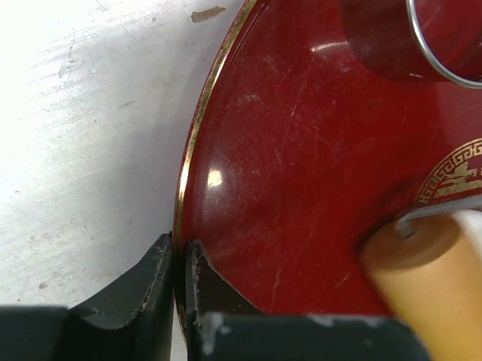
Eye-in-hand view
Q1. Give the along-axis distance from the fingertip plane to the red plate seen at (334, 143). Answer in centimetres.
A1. about 3.3 cm

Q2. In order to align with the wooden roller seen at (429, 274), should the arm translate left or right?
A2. right

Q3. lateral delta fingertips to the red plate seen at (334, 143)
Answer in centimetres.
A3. right 6.3 cm

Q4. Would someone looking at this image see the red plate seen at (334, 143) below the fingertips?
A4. no

